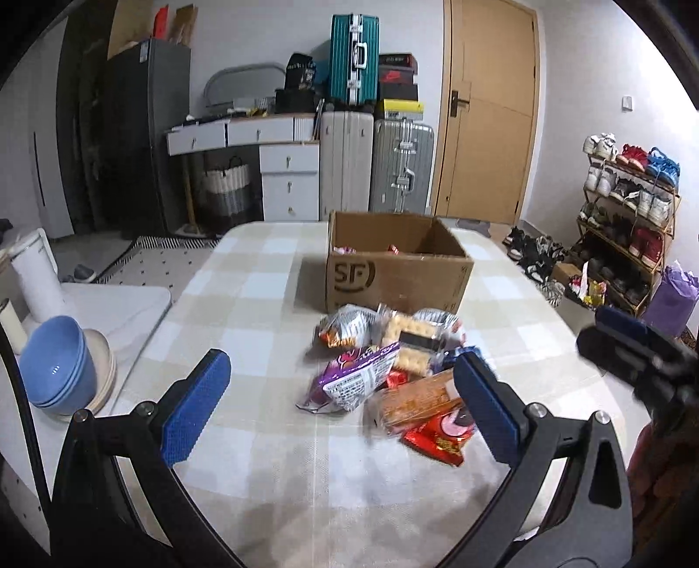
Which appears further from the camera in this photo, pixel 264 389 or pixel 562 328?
pixel 562 328

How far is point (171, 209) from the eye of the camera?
5.821 ft

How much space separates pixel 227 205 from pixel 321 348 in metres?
1.669

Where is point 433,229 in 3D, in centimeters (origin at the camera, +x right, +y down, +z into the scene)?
(17.1, -8.9, 48.8)

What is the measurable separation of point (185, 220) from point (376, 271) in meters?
2.189

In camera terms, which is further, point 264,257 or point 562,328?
point 264,257

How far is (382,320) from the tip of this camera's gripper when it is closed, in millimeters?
191

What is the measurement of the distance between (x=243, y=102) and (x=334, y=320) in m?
2.137

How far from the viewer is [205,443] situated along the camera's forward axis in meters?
0.209

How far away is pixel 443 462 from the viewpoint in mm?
206

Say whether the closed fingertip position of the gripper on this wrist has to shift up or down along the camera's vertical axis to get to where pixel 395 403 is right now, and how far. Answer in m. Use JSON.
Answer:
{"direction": "down", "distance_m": 0.089}

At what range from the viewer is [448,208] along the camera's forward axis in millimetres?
2418

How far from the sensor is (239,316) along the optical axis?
38.3cm

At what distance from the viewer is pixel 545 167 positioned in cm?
199.6

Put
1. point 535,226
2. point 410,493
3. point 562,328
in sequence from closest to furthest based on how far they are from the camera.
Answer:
point 410,493
point 562,328
point 535,226

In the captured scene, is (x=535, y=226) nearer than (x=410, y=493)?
No

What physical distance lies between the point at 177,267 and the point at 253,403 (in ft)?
5.114

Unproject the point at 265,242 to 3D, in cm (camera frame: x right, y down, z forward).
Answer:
(-18.1, -7.8, 60.0)

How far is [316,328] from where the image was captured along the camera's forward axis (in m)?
0.374

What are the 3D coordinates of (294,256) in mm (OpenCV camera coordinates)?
(-102, -40, 549)

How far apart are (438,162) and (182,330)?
241.7 centimetres

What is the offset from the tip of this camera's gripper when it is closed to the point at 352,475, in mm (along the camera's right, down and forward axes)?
(8, 152, 69)

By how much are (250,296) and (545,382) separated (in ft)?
1.573

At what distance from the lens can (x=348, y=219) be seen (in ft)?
1.602

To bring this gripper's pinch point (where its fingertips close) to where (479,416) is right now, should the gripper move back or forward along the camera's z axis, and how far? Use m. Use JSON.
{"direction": "back", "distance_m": 0.052}

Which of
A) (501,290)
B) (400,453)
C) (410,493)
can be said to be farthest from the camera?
(501,290)

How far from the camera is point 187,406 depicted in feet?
0.215
